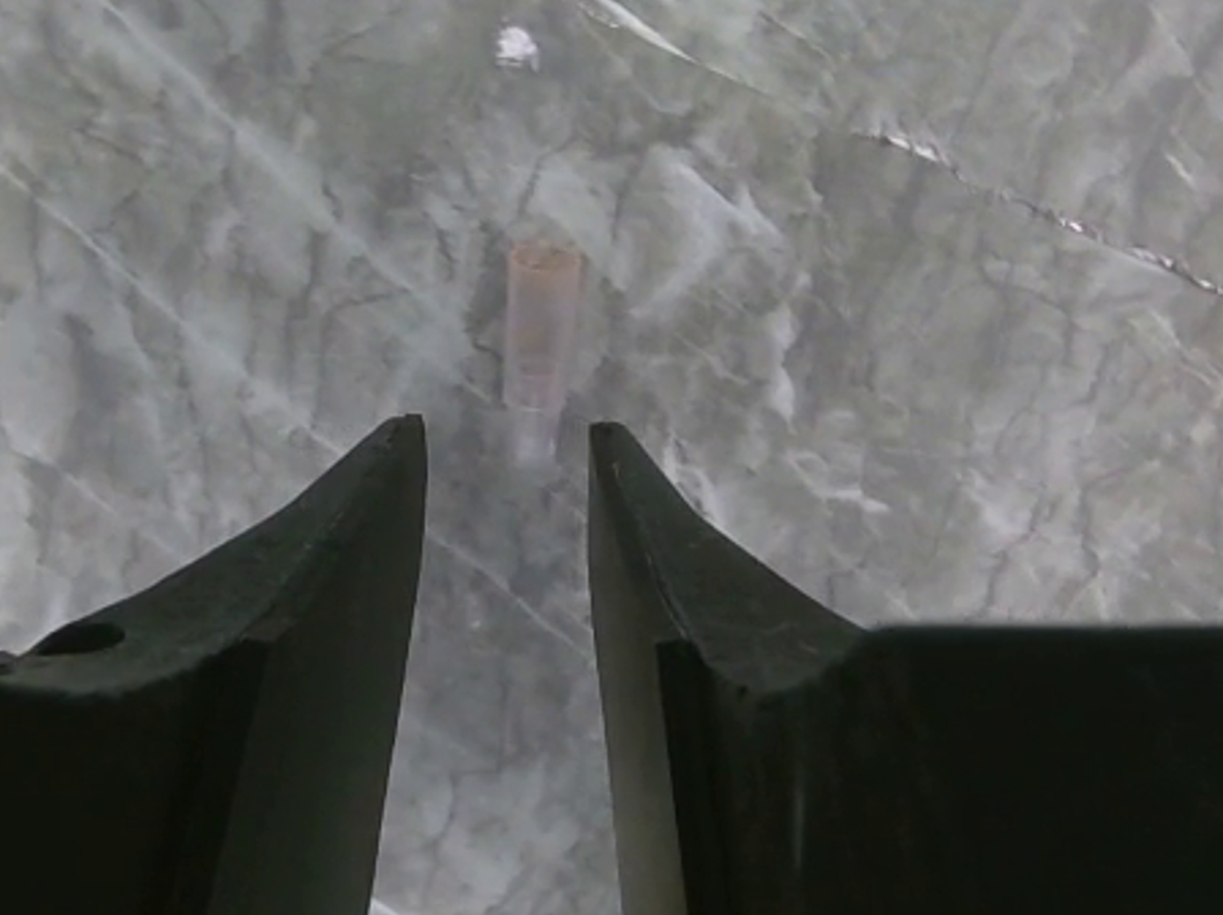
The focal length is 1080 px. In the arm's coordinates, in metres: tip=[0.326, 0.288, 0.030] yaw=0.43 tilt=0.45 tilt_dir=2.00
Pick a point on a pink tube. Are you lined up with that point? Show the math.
Pink tube: pixel (546, 273)
Where the gripper would land: (503, 392)
Offset right in the picture ≈ 0.007 m
Offset up in the picture ≈ 0.019 m
Picture right, in the arm's axes = (cos(yaw), sin(yaw)) = (cos(0.43), sin(0.43)) = (0.909, 0.417)
Picture up, in the arm's axes = (-sin(yaw), cos(yaw)) = (-0.417, 0.909)
Move = offset right · picture right + offset up · picture up = 0.007 · (0.909, 0.417) + 0.019 · (-0.417, 0.909) = (-0.002, 0.020) m
Goal = tip + move = (0.326, 0.288) + (-0.002, 0.020) = (0.324, 0.308) m
Length of the move = √((-0.002)² + 0.020²) = 0.02010 m
Lined up (within 0.02 m)? 0.02010 ≥ 0.02, so no
